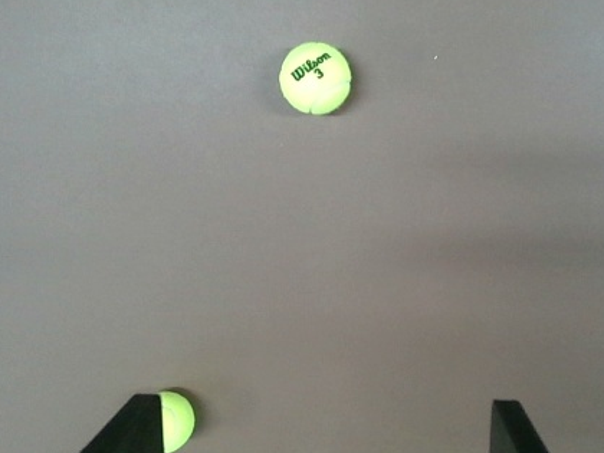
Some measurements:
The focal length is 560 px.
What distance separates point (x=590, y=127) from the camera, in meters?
0.553 meters

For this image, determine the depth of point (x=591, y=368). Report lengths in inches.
24.1 inches

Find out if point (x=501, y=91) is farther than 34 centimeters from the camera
yes

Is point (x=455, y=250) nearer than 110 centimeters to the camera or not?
yes

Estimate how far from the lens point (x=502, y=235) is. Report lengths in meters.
0.590 meters

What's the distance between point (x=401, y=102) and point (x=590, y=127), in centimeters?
20.0 centimeters

